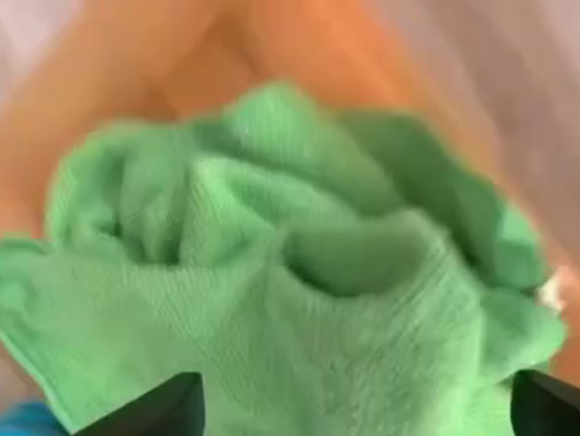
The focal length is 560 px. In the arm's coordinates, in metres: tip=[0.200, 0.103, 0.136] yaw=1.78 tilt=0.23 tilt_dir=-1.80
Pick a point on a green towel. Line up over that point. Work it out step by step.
Green towel: at (320, 336)
Spot straight below the gripper: (384, 325)
Offset right in the picture ≈ -0.018 m
Offset up in the picture ≈ -0.004 m
Picture right, in the arm's axes = (cos(yaw), sin(yaw)) = (cos(1.78), sin(1.78)) = (-0.208, 0.978)
Picture up, in the arm's axes = (-sin(yaw), cos(yaw)) = (-0.978, -0.208)
Move = offset right × picture right + offset up × picture up = -0.018 × (-0.208, 0.978) + (-0.004) × (-0.978, -0.208) = (0.008, -0.017) m
Target = tip + move = (0.200, 0.103) + (0.008, -0.017) = (0.208, 0.086) m
Length of the move = √(0.008² + (-0.017)²) = 0.019 m
Lined up before moving (within 0.02 m)? 0.019 < 0.02, so yes
